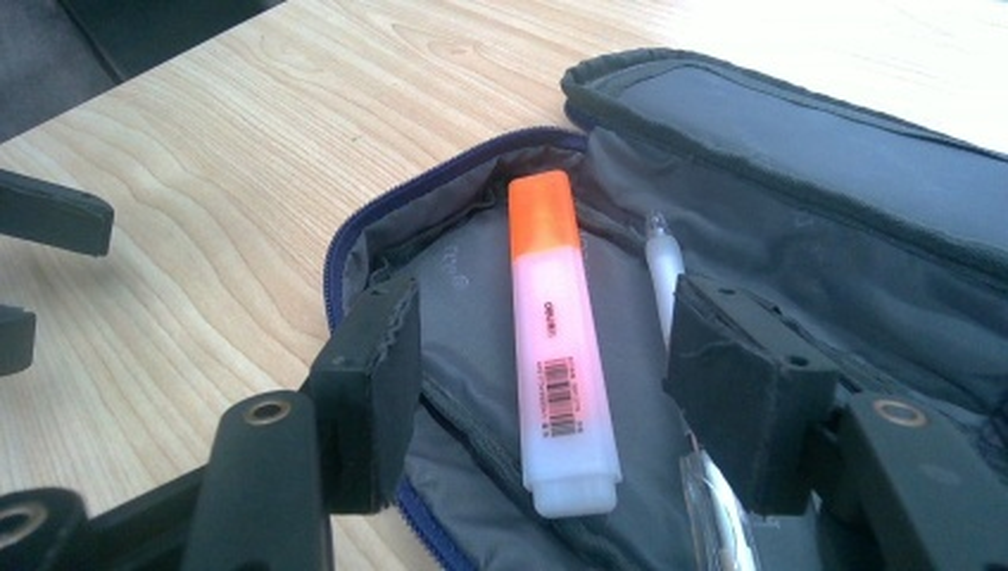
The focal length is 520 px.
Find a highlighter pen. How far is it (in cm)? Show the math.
Pixel: (559, 346)
Endpoints: (516, 350), (594, 339)
Size in the image = √((594 − 516)² + (350 − 339)²) = 79 px
Actual size ≈ 2.3 cm
Distance from the camera = focal length × actual size ÷ size in the image = 520 × 2.3 ÷ 79 = 15.1 cm
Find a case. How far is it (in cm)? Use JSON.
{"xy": [476, 296], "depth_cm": 18.8}
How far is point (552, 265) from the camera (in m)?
0.168
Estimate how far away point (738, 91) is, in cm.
22.7
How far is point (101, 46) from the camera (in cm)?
87.4
